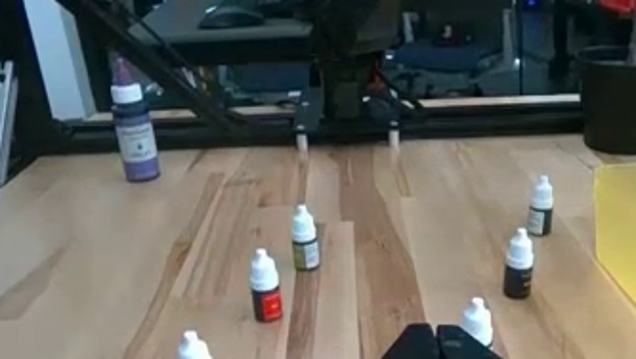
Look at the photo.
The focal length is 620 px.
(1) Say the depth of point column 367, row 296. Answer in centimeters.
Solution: approximately 42.1 centimetres
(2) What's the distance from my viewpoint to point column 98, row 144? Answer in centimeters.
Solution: approximately 77.4 centimetres
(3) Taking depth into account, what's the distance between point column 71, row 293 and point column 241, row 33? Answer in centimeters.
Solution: approximately 68.7 centimetres
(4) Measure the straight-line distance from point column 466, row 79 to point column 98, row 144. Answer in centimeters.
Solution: approximately 225.6 centimetres
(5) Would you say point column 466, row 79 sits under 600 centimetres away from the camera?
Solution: yes
